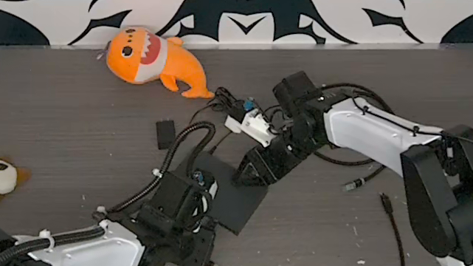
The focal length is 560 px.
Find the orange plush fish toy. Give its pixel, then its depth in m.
(138, 55), 1.109 m
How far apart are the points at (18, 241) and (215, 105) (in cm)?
65.9
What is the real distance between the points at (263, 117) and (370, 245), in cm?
28.1
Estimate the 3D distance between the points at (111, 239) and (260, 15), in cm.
73.4
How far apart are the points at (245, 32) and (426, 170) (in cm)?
71.7
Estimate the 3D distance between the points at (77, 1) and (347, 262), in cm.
75.1
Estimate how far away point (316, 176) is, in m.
1.032
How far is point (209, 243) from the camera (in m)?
0.836
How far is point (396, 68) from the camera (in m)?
1.264
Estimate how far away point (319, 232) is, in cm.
96.6
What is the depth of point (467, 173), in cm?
65.1
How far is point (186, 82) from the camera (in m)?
1.156
